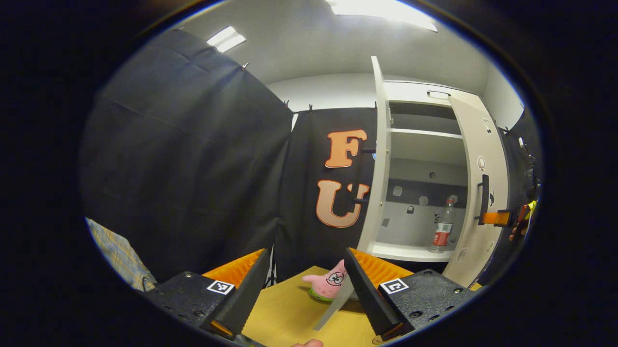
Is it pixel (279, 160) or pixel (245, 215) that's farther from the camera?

Pixel (279, 160).

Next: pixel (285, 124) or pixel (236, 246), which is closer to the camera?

Pixel (236, 246).

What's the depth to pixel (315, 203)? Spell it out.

One hundred two centimetres.

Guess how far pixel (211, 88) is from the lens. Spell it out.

Fifty-one centimetres.

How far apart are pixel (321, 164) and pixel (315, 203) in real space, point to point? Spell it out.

Thirty-one centimetres.

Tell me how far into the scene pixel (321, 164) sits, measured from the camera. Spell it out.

One hundred six centimetres.

